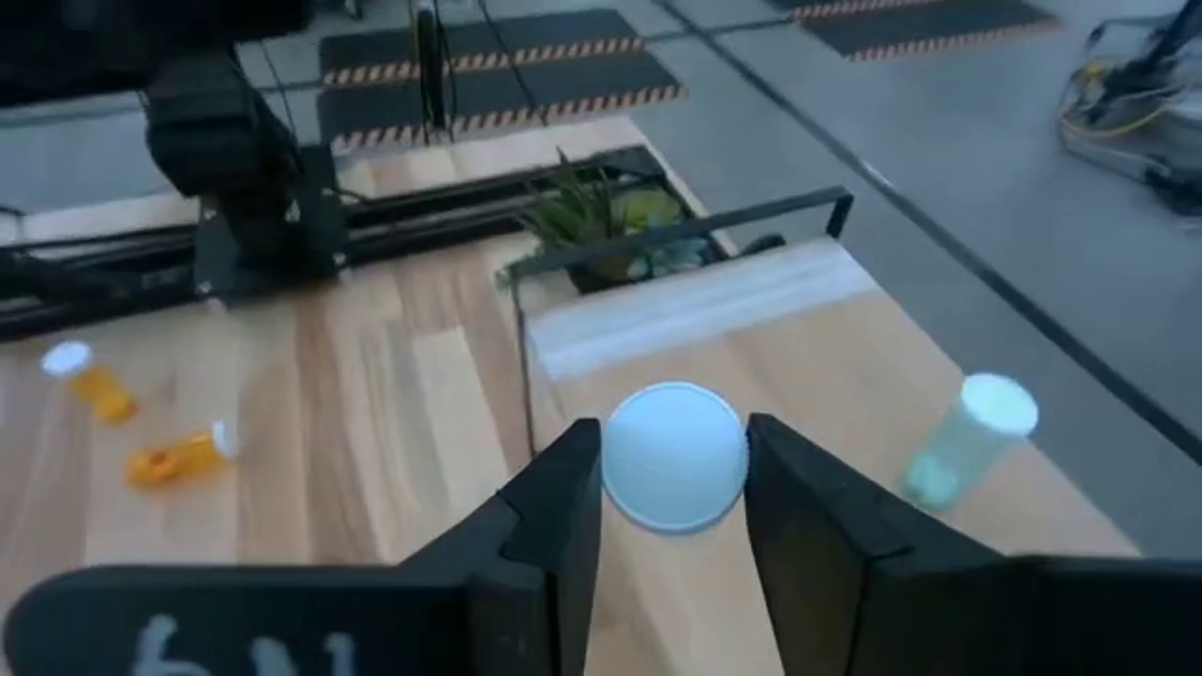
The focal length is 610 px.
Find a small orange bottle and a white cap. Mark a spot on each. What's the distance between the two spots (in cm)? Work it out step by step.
Small orange bottle: at (68, 363), depth ≈ 39.7 cm
White cap: at (673, 440), depth ≈ 10.6 cm
Difference in the image plane ≈ 36.9 cm
Depth difference = 39.7 − 10.6 = 29.1 cm
Total distance = √(difference in the image plane² + depth difference²) = √(36.9² + 29.1²) = 47.0 cm
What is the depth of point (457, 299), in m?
0.534
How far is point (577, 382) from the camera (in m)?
0.290
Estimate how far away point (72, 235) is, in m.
0.566
